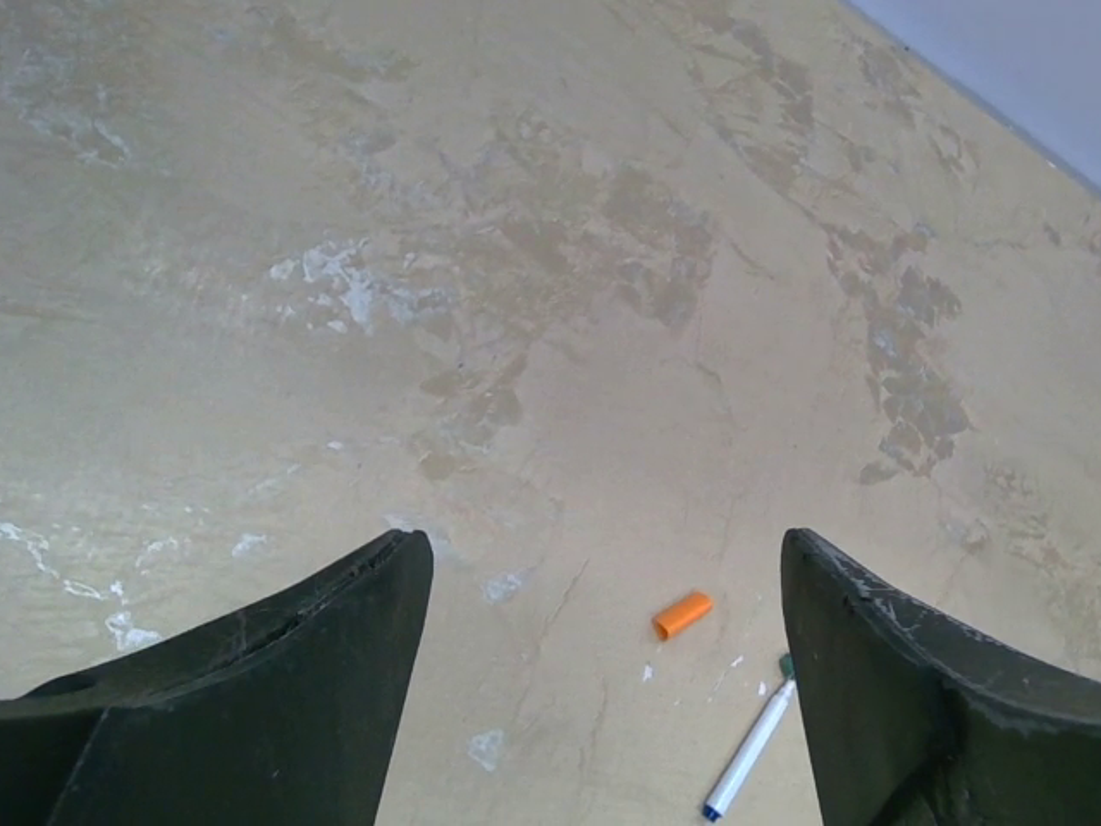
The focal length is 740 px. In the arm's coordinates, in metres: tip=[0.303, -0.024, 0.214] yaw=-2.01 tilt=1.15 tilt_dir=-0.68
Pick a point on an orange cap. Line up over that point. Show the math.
Orange cap: pixel (670, 623)
Spot straight below the gripper: (400, 575)
Error right in the image ≈ 0.131 m
Error up in the image ≈ -0.020 m
Image right, in the arm's axes = (cos(yaw), sin(yaw)) = (cos(-2.01), sin(-2.01)) = (-0.425, -0.905)
Image up, in the arm's axes = (-sin(yaw), cos(yaw)) = (0.905, -0.425)
Move = error right × image right + error up × image up = 0.131 × (-0.425, -0.905) + (-0.020) × (0.905, -0.425) = (-0.074, -0.110) m
New position = tip + move = (0.303, -0.024) + (-0.074, -0.110) = (0.229, -0.134) m
Length of the move = √((-0.074)² + (-0.110)²) = 0.133 m
Already lined up (within 0.02 m)? 0.133 ≥ 0.02, so no
